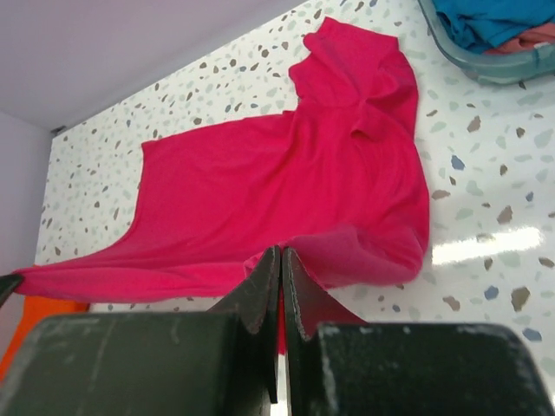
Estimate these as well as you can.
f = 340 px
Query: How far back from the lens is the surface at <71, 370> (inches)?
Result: around 1.2 inches
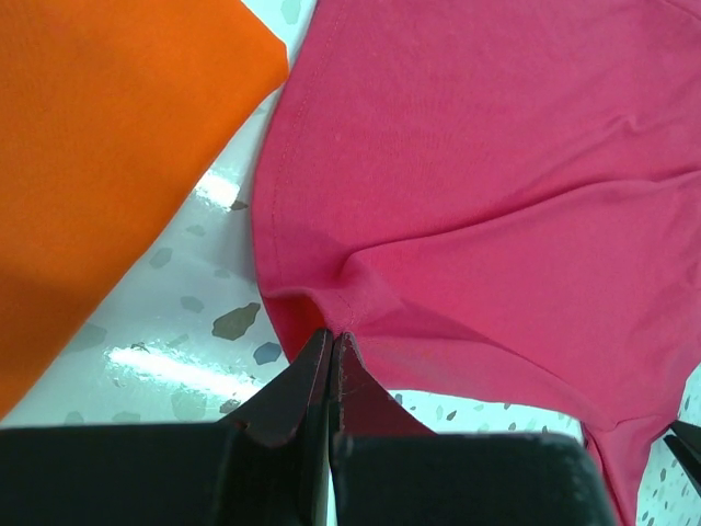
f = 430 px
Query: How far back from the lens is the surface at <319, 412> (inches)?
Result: around 3.2 inches
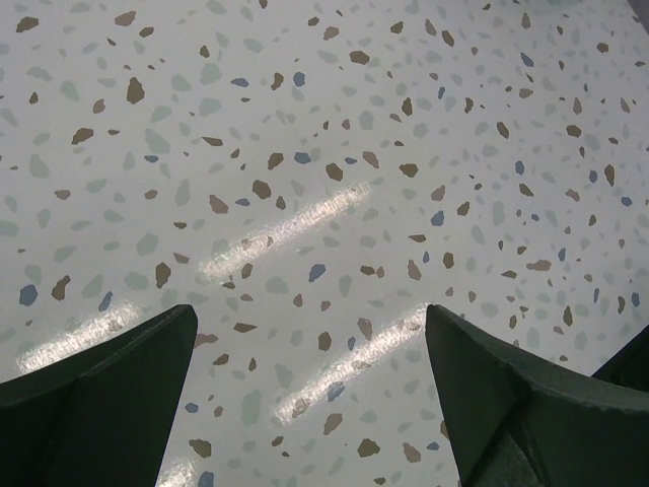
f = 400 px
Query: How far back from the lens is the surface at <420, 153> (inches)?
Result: around 15.8 inches
